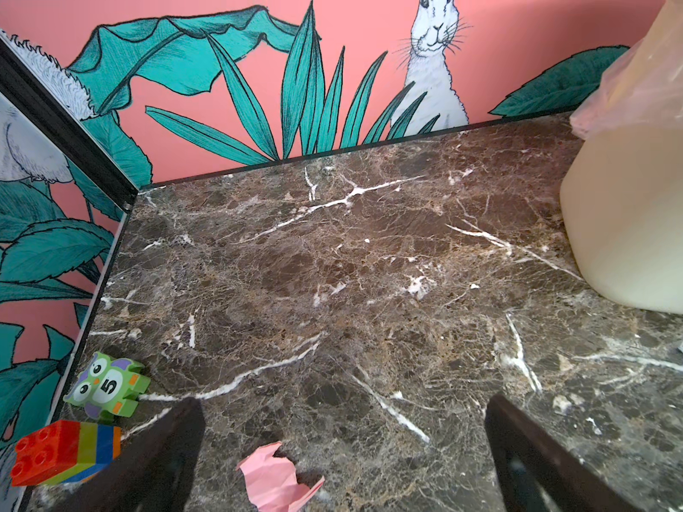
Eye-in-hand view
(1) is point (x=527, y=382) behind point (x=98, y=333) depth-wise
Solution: No.
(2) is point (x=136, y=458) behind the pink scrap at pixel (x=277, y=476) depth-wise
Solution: No.
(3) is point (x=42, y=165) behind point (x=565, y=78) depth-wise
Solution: No.
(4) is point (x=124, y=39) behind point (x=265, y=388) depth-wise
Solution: Yes.
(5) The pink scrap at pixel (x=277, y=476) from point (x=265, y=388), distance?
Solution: 71 mm.
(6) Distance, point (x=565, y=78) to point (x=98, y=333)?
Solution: 767 mm.
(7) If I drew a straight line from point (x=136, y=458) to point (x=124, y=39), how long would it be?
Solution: 462 mm.
